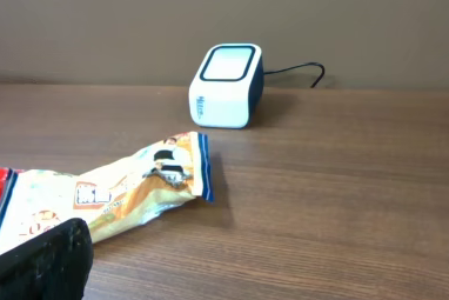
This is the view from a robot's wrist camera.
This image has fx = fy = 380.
Compared with the fingertips, the packet seen at <120, 194> sits off to the side by 15 cm left.
Measured along the approach axis, the fingertips are short of the packet seen at <120, 194> by 21 cm.
